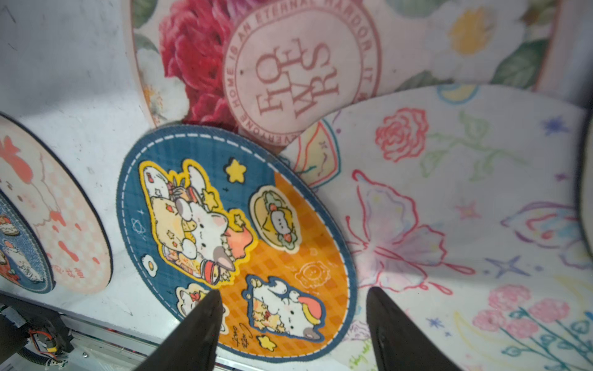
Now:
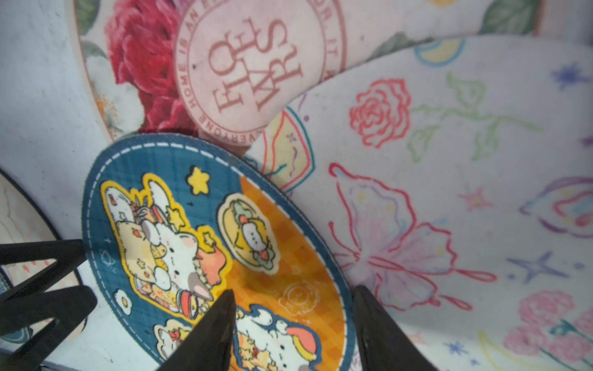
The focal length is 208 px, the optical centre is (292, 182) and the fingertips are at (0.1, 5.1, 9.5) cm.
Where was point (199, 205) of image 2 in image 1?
[234, 191]
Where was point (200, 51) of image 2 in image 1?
[248, 60]
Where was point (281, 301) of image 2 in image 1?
[297, 275]
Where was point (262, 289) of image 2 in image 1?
[282, 264]
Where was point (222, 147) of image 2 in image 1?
[261, 146]
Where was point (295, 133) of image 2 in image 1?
[327, 141]
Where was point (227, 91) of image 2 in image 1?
[269, 97]
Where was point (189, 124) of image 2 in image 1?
[231, 121]
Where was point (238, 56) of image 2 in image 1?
[283, 69]
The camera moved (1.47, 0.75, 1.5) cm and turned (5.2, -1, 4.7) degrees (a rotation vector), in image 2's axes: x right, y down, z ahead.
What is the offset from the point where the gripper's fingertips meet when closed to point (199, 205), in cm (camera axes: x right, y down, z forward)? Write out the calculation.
Same point in image 1: (234, 191)
Lens distortion: small
Without the rotation = (234, 191) rotated by (-5.2, 1, -4.7) degrees = (239, 215)
Disparity in x = 239 - 199 = 40 px
Pixels from centre = 239 - 292 = -53 px
Depth = (focal length * move right - pixels from centre * move ahead) / disparity = (208 * 1.47 - (-53) * 1.5) / 40 = (305.76 - (-79.5)) / 40 = 385.26 / 40 = 9.6 cm
Right of the camera = (x - centre x) * depth / focal length = (199 - 292) * 9.6 / 208 = -4.3 cm
Down from the camera = (y - centre y) * depth / focal length = (205 - 182) * 9.6 / 208 = 1.1 cm
From the fingertips = (right, down, depth) - fingertips = (-4.3, 1.1, 9.6) - (0.1, 5.1, 9.5) = (-4.4, -4.0, 0.1) cm
If I closed now, would that point be between the fingertips? no
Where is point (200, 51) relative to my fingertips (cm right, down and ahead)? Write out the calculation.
Same point in image 1: (248, 60)
Lens distortion: small
Without the rotation = (248, 60) rotated by (-5.2, 1, -4.7) degrees = (245, 88)
Disparity in x = 245 - 200 = 45 px
Pixels from centre = 245 - 292 = -47 px
Depth = (focal length * move right - pixels from centre * move ahead) / disparity = (208 * 1.47 - (-47) * 1.5) / 45 = (305.76 - (-70.5)) / 45 = 376.26 / 45 = 8.4 cm
Right of the camera ~ -3.7 cm
Down from the camera ~ -4.9 cm
From the fingertips = (right, down, depth) - fingertips = (-3.7, -4.9, 8.4) - (0.1, 5.1, 9.5) = (-3.8, -10.0, -1.1) cm
If I closed now, would that point be between the fingertips? no
